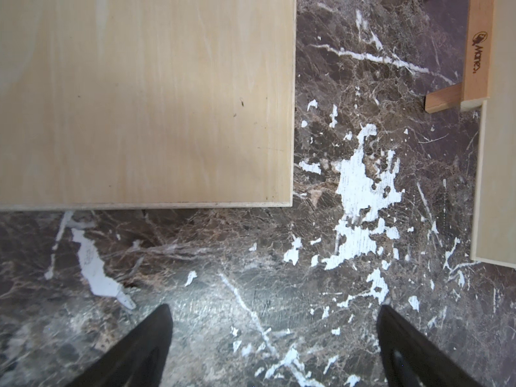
the pale plywood board at (111, 120) along-axis offset from fingertips: 6.2 centimetres
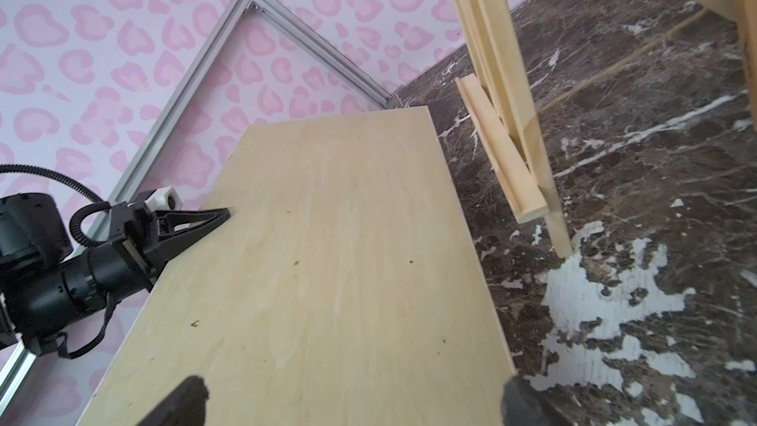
the thin wooden board at (344, 346) along-axis offset from fingertips: 11.4 centimetres
